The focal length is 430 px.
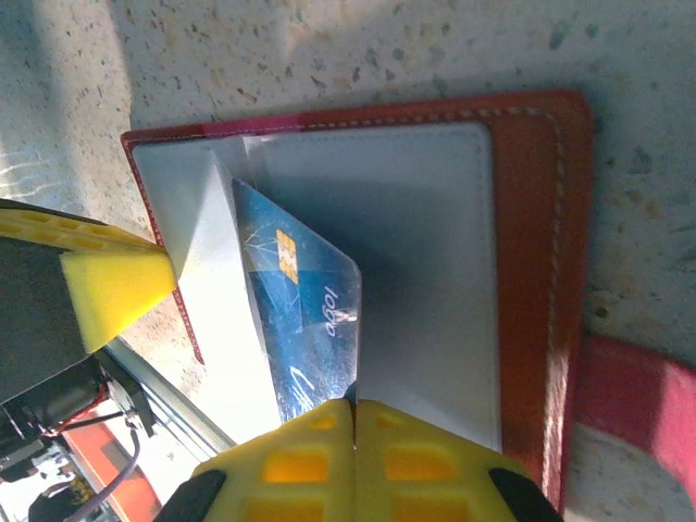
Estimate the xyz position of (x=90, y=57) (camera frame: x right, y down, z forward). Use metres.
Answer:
(-0.094, -0.075, 0.152)

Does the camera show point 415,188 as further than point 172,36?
No

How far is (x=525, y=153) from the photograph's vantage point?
0.217 feet

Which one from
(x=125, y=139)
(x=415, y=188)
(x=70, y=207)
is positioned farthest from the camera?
(x=70, y=207)

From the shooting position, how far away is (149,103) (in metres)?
0.139

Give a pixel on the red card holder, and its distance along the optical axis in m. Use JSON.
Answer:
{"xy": [533, 272], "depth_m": 0.073}

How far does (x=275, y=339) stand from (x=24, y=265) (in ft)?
0.258

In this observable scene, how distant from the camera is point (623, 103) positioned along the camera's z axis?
0.057m

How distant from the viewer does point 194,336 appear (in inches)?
7.80

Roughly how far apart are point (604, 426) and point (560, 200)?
0.046 meters

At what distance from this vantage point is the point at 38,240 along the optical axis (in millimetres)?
132

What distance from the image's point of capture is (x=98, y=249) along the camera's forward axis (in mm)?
140

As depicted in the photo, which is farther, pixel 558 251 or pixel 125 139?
pixel 125 139

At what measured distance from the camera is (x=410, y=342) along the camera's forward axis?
101 mm

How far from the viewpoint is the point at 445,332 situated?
0.092m

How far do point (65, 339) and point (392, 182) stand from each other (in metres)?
0.118

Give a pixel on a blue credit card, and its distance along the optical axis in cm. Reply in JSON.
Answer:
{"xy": [299, 305], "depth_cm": 10.5}

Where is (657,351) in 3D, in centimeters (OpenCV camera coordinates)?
(5.0, 1.4, 6.8)

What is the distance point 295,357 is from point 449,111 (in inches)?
2.93
